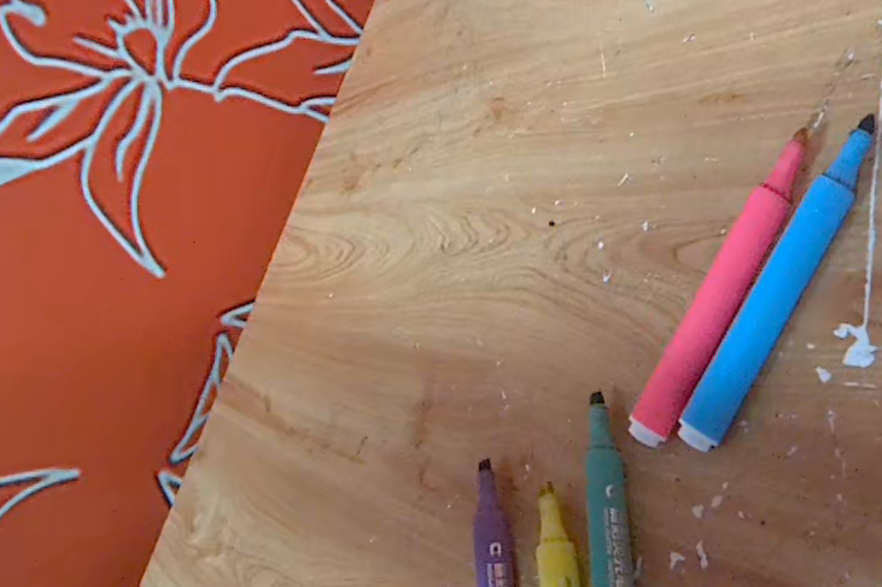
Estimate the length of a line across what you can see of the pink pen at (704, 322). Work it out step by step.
Real span ≈ 12.2 cm
Opposite edges: (640, 442), (805, 137)
Span in the image = sqrt((805 - 640)^2 + (442 - 137)^2) = 347 px
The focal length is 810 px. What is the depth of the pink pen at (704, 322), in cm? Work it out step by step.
Depth = focal length * real span / span in the image = 810 * 12.2 / 347 = 28.5 cm
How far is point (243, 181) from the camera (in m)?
0.744
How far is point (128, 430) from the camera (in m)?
0.682
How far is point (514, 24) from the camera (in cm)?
53.5
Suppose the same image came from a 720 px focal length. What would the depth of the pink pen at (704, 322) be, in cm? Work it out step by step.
Depth = focal length * real span / span in the image = 720 * 12.2 / 347 = 25.3 cm
